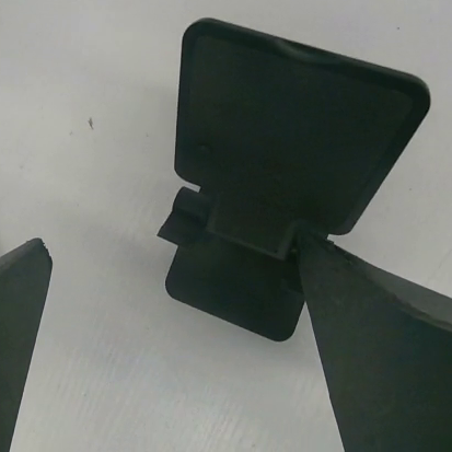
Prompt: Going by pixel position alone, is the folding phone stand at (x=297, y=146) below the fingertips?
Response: no

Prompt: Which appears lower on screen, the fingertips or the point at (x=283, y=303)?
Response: the point at (x=283, y=303)

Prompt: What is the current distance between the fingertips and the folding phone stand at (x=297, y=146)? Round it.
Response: 2 in

